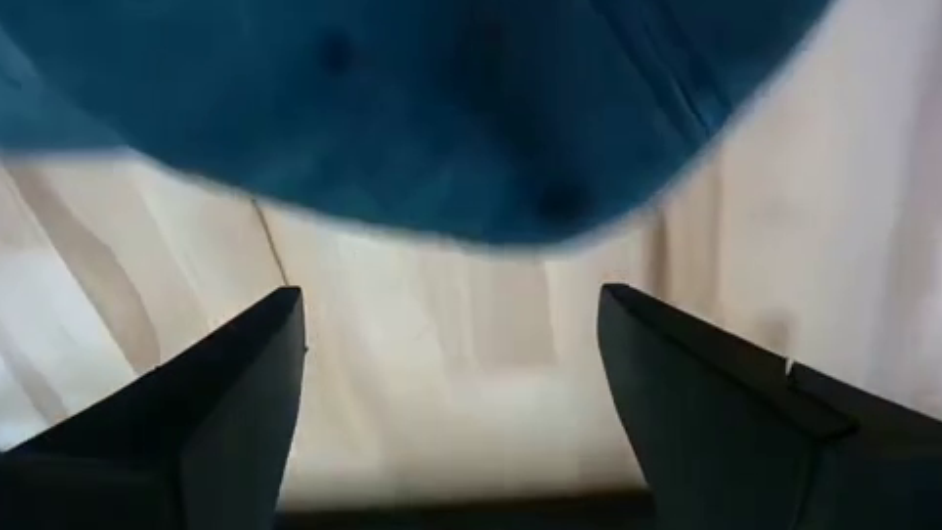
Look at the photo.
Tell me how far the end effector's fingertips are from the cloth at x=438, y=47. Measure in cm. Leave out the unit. 8
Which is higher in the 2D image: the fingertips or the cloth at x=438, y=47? the cloth at x=438, y=47
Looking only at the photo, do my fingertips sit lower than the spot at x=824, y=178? yes
